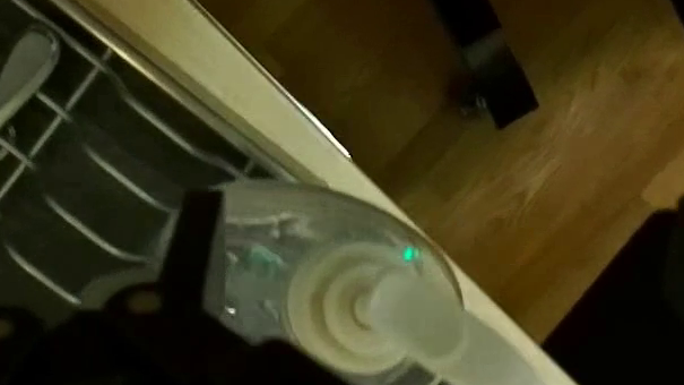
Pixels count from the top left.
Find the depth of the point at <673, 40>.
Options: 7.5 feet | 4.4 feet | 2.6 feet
4.4 feet
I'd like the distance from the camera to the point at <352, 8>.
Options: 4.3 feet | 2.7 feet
4.3 feet
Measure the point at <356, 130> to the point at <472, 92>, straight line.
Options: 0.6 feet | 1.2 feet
0.6 feet
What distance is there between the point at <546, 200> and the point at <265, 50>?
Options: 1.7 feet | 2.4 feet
1.7 feet
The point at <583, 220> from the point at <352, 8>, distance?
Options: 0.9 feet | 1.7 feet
1.7 feet
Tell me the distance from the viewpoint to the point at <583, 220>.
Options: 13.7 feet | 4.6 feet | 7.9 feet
4.6 feet
